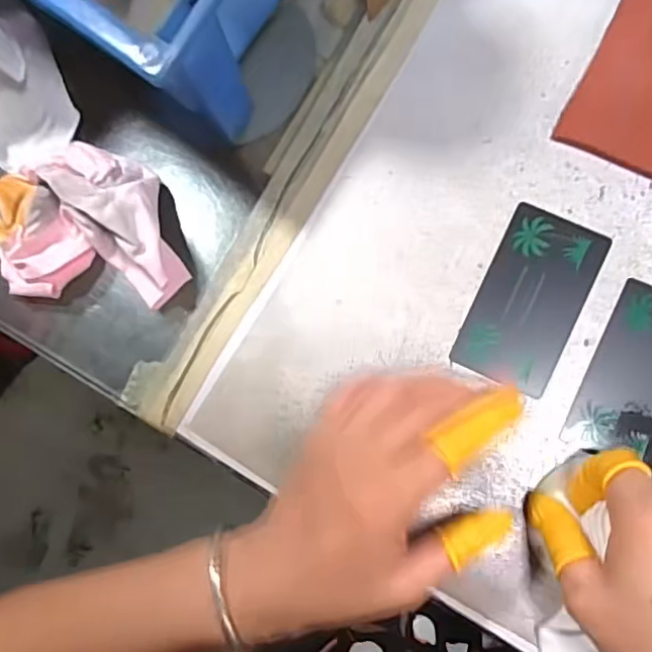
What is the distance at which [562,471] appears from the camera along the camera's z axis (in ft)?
0.909

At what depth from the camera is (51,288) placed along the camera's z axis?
322 millimetres

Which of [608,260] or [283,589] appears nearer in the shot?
[283,589]

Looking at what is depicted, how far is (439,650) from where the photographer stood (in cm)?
39.9

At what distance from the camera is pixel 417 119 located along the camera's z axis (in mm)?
324

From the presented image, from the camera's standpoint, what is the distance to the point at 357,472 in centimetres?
23.0

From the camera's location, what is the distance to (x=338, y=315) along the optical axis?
1.009 ft

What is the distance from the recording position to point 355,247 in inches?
12.32

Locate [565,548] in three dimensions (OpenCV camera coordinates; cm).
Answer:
(10.3, 9.5, 24.4)

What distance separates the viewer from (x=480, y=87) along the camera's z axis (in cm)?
32.5

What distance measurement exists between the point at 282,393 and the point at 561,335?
140 millimetres

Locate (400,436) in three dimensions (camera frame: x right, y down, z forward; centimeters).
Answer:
(3.0, 4.5, 23.6)

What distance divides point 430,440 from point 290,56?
0.769 ft

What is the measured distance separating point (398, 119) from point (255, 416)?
16.8 cm

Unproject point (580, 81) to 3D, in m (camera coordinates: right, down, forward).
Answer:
(0.126, -0.118, 0.314)

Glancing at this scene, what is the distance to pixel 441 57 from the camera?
328 millimetres

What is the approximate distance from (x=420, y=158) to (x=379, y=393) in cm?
13.4

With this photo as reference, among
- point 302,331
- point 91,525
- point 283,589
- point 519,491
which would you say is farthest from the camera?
point 91,525

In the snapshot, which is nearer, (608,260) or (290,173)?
(608,260)

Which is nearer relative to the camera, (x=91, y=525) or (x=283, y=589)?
(x=283, y=589)

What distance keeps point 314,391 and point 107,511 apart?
93.1 centimetres

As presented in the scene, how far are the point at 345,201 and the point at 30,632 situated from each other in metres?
0.258

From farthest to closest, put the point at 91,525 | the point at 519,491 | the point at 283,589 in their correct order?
the point at 91,525 → the point at 519,491 → the point at 283,589
